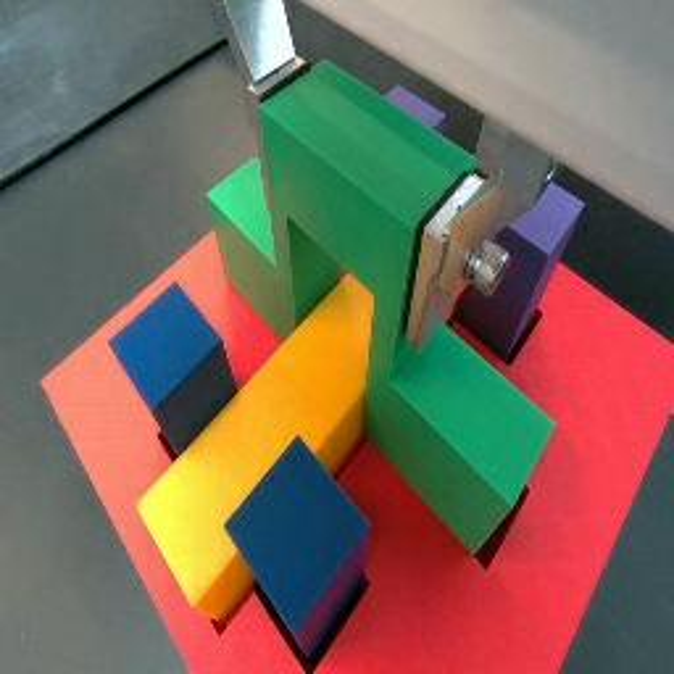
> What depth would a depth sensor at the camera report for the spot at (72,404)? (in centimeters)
Around 20.0 cm.
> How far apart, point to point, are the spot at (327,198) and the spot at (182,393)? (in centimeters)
roughly 7.2 cm
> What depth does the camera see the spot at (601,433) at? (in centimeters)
I'd say 18.3 cm.
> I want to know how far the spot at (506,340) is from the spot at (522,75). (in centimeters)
Roughly 14.1 cm in a straight line.
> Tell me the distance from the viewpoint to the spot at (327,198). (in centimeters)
The depth is 12.4 cm.
